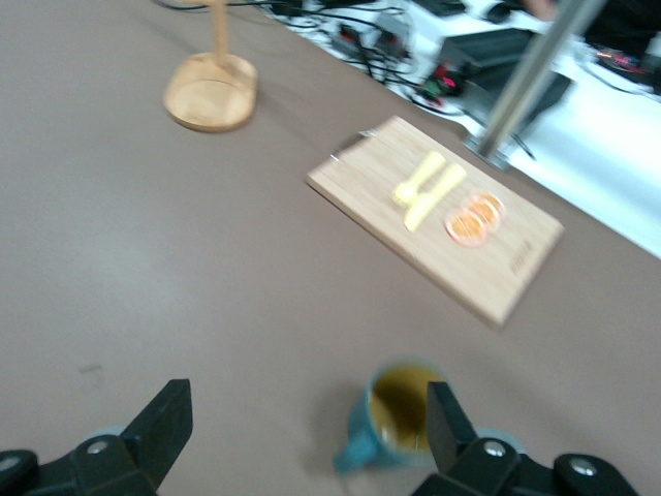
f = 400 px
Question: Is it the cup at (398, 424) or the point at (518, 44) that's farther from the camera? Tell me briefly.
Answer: The point at (518, 44) is the farther one.

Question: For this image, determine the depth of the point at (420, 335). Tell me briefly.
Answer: Roughly 485 millimetres from the viewpoint.

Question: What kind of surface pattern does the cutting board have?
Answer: Light wood grain

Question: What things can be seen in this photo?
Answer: A mug, a wooden board with a yellow fork, a yellow knife and orange slices, a wooden stand, black gripper fingers, a metal post, and cables and electronics in the background.

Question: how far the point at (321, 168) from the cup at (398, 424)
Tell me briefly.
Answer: That's roughly 367 millimetres.

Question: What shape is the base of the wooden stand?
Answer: Round

